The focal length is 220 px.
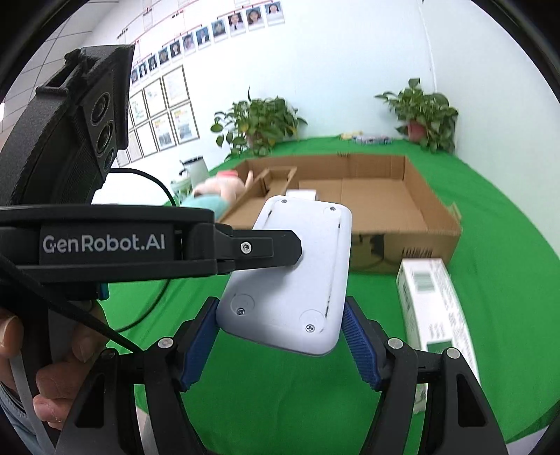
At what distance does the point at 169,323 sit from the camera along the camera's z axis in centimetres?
25.9

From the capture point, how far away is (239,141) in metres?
0.993

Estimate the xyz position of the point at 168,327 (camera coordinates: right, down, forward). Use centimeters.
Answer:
(-15.7, 11.7, 25.4)

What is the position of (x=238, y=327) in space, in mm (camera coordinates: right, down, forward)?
(-21, 43, 102)

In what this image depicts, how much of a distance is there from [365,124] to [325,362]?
1.314 metres

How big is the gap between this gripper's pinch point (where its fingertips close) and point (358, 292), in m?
0.168

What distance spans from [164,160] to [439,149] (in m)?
2.061

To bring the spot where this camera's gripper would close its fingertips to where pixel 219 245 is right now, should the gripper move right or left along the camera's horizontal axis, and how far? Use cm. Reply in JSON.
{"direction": "left", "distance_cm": 2.4}

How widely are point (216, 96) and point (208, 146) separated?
0.396 meters

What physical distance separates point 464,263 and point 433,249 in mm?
109

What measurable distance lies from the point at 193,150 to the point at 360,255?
1.672m

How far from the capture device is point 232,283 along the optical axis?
0.114 meters

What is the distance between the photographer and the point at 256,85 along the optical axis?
3.615ft

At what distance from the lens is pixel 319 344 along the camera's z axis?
3.72 inches

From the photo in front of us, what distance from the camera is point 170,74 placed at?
1.125 metres

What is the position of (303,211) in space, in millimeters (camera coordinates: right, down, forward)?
(16, -21, 142)

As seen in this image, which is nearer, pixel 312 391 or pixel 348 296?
pixel 348 296

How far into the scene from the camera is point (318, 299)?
106mm

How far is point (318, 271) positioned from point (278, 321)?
0.035 m

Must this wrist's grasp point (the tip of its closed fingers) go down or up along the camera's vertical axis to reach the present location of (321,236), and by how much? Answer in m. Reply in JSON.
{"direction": "up", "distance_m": 0.041}

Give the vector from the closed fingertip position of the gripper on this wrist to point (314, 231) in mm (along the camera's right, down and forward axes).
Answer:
(20, -44, 3)

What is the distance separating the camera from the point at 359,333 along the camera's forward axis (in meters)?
0.085

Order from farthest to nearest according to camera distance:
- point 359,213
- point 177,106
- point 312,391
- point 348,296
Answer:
point 177,106, point 359,213, point 312,391, point 348,296

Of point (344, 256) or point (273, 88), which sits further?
point (273, 88)

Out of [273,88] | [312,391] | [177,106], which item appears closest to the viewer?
[312,391]

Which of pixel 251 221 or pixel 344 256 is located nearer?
pixel 344 256

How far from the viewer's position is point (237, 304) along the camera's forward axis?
107mm
